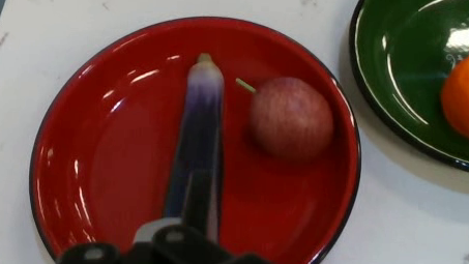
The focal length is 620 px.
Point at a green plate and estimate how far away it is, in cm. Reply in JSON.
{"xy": [402, 52], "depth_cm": 52.7}
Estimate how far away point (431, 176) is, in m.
0.47
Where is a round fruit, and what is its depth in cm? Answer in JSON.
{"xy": [291, 118], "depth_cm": 44.5}
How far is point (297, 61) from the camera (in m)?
0.50
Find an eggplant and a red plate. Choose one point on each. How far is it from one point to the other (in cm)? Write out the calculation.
Eggplant: at (198, 141), depth ≈ 46.0 cm
Red plate: at (100, 160), depth ≈ 49.8 cm
Offset in the image plane ≈ 8.2 cm
Depth offset = 49.8 − 46.0 = 3.8 cm
Distance = √(offset in the image plane² + depth offset²) = √(8.2² + 3.8²) = 9.0 cm
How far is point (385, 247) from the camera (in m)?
0.45
